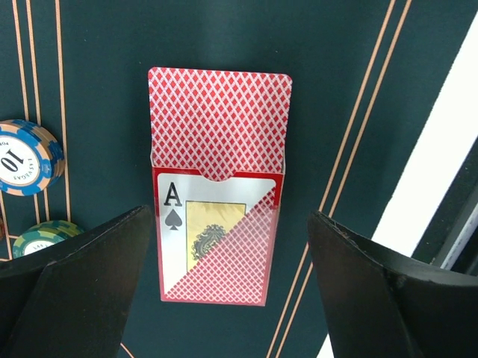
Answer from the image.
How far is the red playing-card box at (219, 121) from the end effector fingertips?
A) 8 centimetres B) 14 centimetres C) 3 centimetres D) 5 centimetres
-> D
